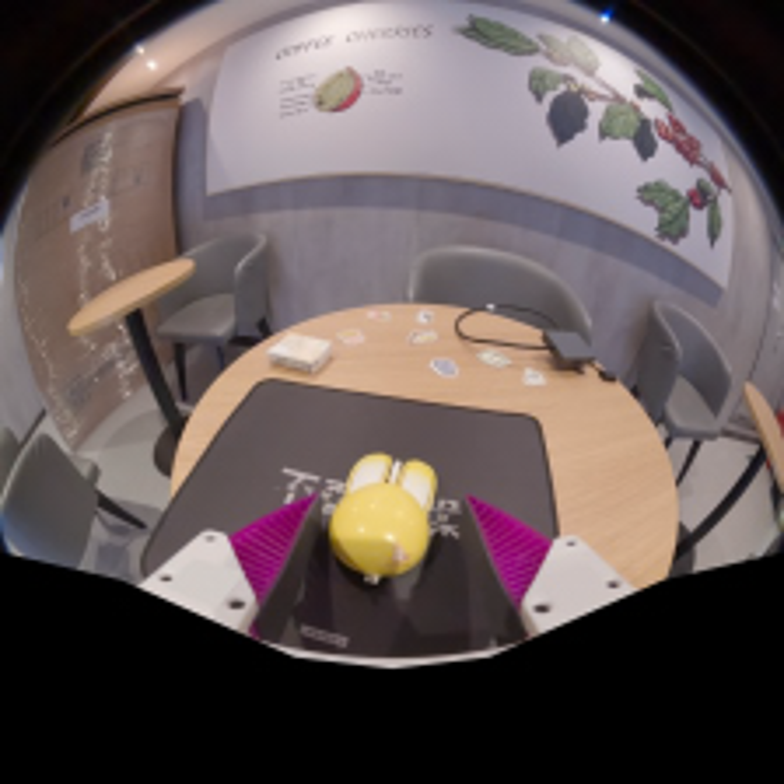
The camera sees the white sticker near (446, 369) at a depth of 35.8 cm.
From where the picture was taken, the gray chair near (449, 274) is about 102.6 cm away.
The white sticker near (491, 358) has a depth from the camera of 38.3 cm.
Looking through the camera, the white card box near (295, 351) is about 34.5 cm away.
